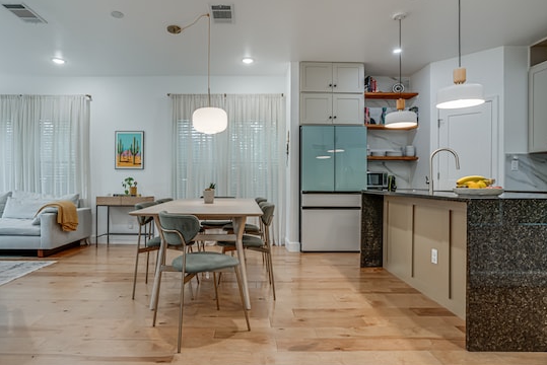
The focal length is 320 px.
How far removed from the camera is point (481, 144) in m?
4.31

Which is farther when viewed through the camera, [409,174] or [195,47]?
[409,174]

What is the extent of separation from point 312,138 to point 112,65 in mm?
3189

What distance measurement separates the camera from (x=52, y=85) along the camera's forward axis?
5.15 meters

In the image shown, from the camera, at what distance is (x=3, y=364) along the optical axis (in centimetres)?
170

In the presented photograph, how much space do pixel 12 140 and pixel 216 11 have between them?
13.9ft

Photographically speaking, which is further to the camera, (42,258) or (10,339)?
(42,258)

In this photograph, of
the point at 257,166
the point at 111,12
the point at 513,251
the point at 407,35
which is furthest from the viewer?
the point at 257,166

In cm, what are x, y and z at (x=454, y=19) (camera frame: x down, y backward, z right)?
(-171, -345, 189)

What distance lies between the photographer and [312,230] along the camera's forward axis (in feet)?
15.1

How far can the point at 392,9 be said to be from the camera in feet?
10.6

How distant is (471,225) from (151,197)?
445 centimetres

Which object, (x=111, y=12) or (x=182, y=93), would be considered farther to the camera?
(x=182, y=93)

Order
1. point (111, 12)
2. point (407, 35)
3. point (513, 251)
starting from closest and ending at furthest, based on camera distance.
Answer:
point (513, 251) → point (111, 12) → point (407, 35)

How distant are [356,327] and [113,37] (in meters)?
4.00

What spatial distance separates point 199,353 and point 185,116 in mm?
4033

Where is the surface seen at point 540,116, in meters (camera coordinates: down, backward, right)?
(-0.80, -3.99, 3.19)

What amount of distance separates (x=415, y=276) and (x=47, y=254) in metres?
4.53

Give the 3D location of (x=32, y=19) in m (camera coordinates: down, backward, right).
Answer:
(-1.74, -3.29, -2.57)

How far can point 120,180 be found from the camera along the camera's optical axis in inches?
206

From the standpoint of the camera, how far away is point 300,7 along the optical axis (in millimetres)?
3157

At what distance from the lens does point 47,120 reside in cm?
507

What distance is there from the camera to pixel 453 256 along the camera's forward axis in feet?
8.07
